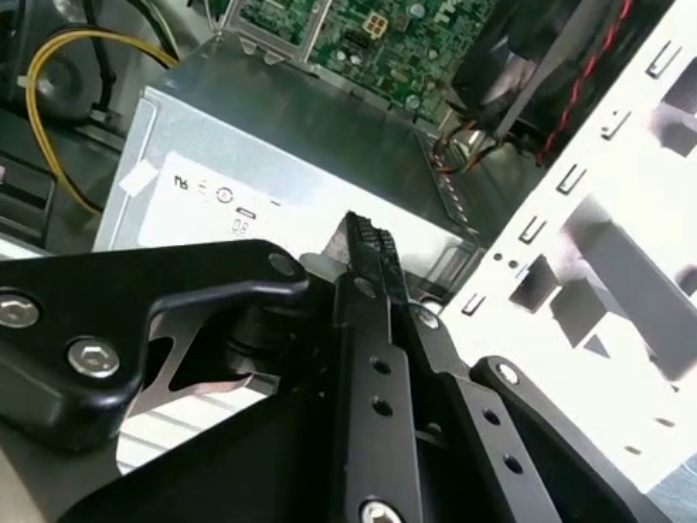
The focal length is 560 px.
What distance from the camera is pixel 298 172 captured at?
213 millimetres

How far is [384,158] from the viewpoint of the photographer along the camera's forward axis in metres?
0.267

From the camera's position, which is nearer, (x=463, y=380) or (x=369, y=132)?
(x=463, y=380)

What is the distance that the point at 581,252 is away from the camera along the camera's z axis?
0.404 meters

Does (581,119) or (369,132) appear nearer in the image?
(581,119)

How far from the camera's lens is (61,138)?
1.140 feet

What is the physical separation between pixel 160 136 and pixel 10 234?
7.7 centimetres

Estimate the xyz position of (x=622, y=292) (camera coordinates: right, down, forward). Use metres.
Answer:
(0.169, 0.020, 0.353)

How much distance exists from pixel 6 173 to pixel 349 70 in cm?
19.4

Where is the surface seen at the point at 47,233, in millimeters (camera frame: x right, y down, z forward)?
(-126, -12, 227)

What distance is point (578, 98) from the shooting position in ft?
0.642

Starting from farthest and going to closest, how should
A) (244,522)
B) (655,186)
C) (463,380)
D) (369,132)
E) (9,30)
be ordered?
(655,186), (9,30), (369,132), (463,380), (244,522)

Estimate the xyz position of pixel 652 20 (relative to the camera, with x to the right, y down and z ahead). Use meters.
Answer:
(0.095, -0.075, 0.182)

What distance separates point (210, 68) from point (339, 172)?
0.083 m

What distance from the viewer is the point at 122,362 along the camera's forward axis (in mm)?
72

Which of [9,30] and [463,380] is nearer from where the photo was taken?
[463,380]

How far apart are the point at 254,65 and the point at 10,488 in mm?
263

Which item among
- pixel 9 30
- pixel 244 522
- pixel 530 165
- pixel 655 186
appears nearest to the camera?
pixel 244 522

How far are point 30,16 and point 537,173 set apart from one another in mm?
296

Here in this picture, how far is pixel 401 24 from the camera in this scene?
0.315 metres

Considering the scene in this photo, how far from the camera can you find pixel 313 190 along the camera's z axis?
0.711 feet

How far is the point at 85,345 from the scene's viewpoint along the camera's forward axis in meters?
0.072

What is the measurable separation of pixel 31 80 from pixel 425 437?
26.6 centimetres
